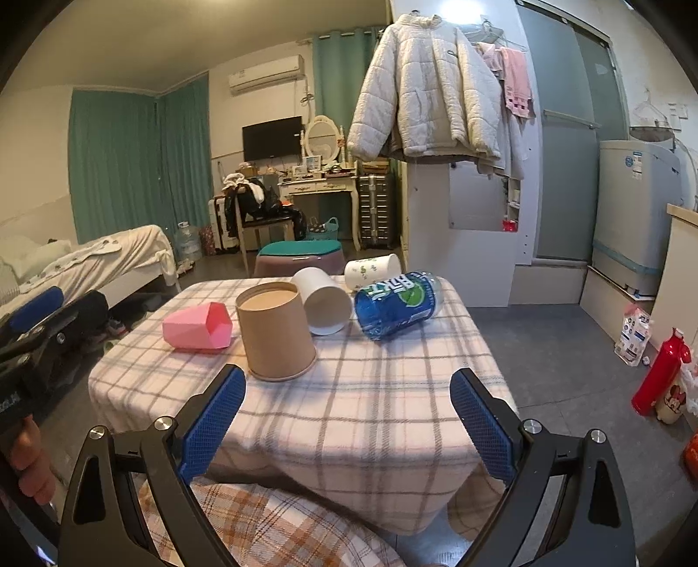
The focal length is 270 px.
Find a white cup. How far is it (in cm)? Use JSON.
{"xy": [328, 305], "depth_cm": 35.2}
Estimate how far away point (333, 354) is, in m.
0.32
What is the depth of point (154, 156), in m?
2.67
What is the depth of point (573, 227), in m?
1.14
